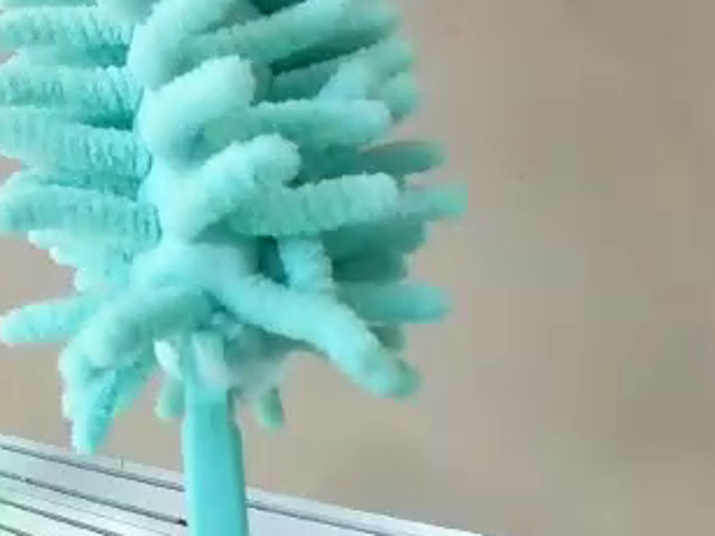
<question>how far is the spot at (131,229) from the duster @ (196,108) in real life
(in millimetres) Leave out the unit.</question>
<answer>20</answer>
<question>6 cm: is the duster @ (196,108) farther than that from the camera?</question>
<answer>Yes</answer>
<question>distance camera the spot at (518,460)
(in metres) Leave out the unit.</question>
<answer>0.414</answer>
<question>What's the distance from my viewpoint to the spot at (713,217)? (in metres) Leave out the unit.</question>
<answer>0.379</answer>
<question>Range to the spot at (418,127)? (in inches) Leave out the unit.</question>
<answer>18.1</answer>
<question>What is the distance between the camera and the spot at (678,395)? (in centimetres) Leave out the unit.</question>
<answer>37.9</answer>
